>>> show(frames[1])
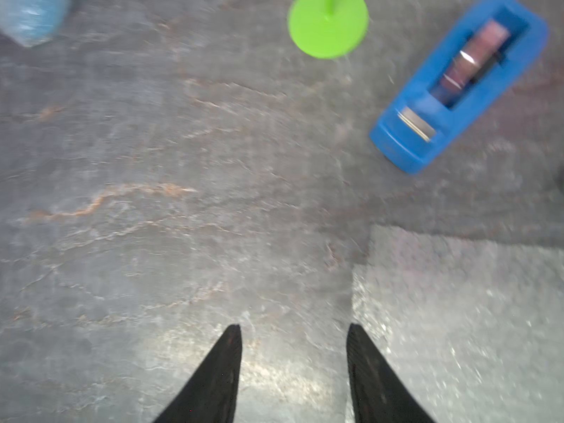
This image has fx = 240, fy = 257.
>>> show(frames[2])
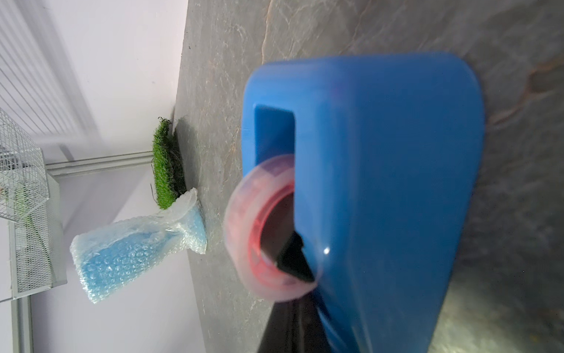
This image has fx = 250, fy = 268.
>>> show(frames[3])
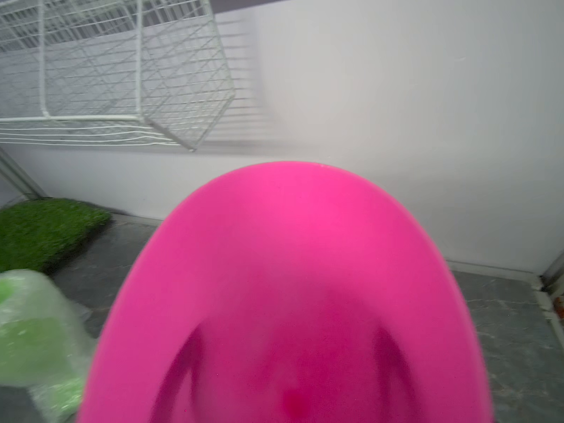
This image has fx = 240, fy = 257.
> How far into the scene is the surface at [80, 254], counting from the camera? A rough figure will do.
About 0.54 m
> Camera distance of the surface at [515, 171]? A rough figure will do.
About 0.27 m
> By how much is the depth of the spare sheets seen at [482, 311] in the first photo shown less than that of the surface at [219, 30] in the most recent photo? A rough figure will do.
0.11 m
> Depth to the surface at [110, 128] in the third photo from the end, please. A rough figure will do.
About 0.24 m
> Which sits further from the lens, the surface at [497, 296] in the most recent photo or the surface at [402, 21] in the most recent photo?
The surface at [497, 296] in the most recent photo
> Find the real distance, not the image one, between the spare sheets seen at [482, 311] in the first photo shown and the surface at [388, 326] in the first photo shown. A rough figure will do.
About 0.07 m
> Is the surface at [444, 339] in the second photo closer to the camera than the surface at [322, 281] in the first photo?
Yes
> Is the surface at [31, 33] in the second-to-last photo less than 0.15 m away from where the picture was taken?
No
